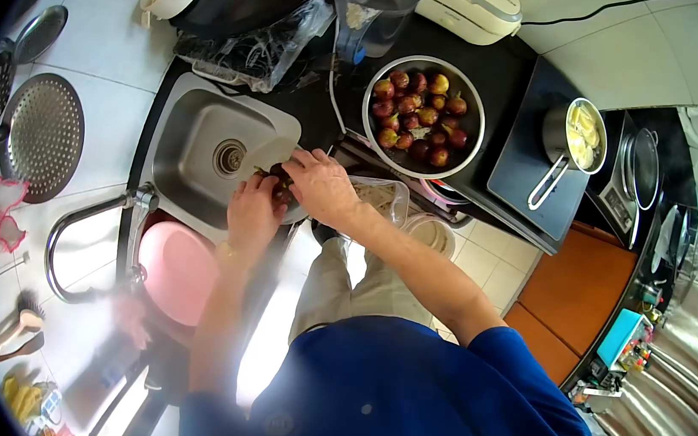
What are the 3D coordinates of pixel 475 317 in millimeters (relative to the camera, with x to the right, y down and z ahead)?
(167, 134, 302)

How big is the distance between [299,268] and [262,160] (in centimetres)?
88.0

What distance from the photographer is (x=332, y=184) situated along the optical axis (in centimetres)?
38.6

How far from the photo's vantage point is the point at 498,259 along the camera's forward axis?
1484 mm

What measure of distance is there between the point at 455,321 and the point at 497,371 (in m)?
0.136

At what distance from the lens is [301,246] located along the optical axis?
135.7 centimetres

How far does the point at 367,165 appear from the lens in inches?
48.38

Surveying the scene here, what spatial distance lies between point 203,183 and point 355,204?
1.700 feet

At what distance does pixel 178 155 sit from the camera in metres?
0.609

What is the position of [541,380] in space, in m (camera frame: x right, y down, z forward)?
(0.201, 0.176, 0.180)

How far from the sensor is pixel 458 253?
143.7 centimetres

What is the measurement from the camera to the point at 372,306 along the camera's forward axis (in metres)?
0.574

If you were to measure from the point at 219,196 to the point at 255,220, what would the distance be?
0.353 meters

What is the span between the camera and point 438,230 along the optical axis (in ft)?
4.614

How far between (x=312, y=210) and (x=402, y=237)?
0.451 ft

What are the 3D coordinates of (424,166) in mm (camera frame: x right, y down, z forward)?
(149, -102, 495)

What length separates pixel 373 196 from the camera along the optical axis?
1278 millimetres

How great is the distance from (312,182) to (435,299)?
0.816 ft
